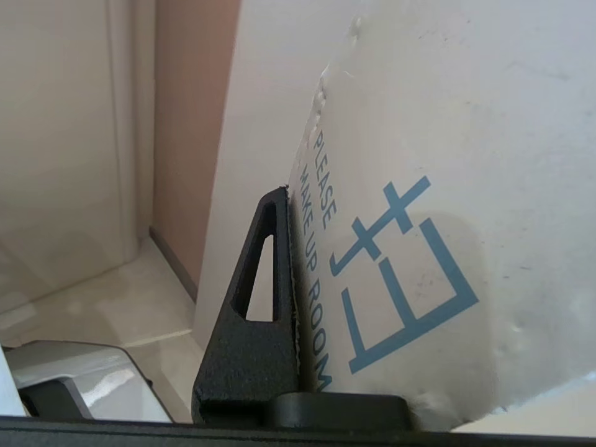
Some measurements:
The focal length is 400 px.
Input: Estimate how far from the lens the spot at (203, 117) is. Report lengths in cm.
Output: approximately 72 centimeters
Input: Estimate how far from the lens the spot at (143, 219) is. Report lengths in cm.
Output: approximately 106 centimeters
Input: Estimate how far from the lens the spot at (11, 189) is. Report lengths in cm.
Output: approximately 72 centimeters
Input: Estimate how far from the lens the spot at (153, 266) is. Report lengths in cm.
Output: approximately 108 centimeters
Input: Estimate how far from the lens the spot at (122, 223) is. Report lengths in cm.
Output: approximately 98 centimeters
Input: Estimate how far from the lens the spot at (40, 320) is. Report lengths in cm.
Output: approximately 91 centimeters
